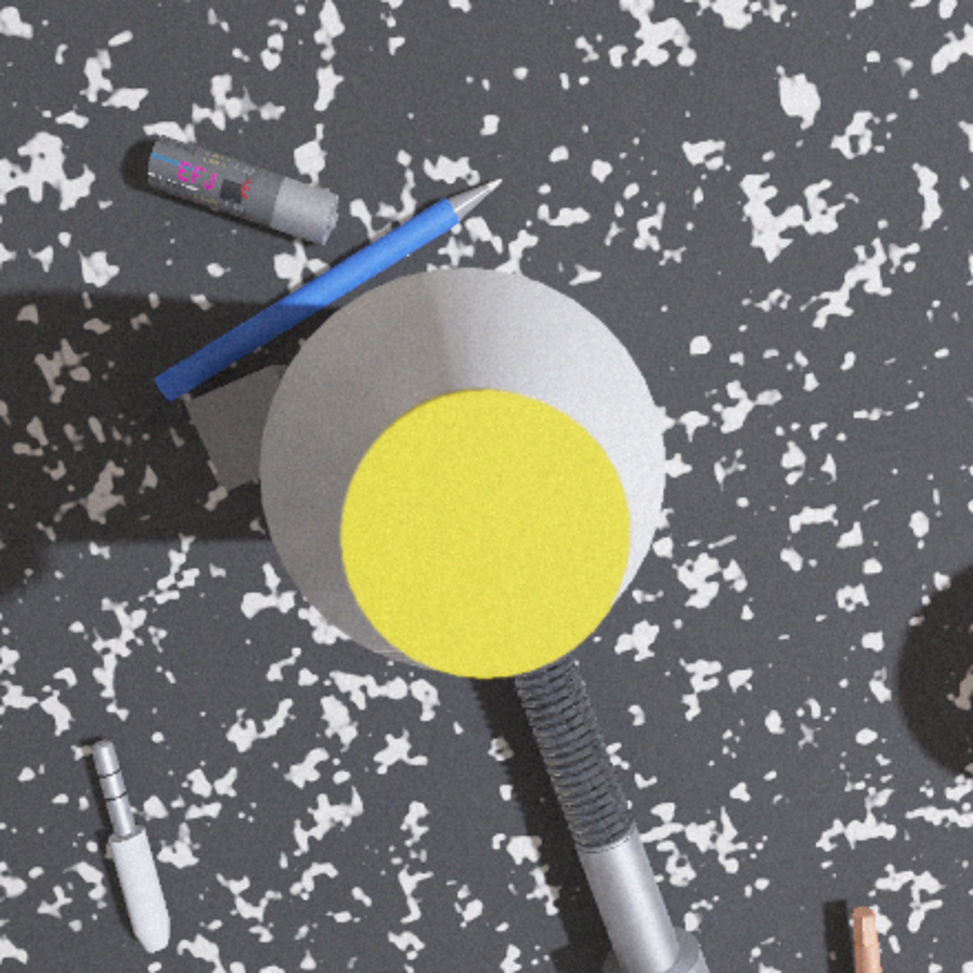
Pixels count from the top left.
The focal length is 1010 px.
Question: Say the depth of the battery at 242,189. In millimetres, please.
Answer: It's roughly 273 mm from the lens.

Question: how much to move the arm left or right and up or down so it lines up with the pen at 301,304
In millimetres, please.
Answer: Translate 54 mm to the left and 18 mm up.

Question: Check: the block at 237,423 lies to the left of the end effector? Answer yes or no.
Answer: yes

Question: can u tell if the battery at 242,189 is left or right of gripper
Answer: I'd say left.

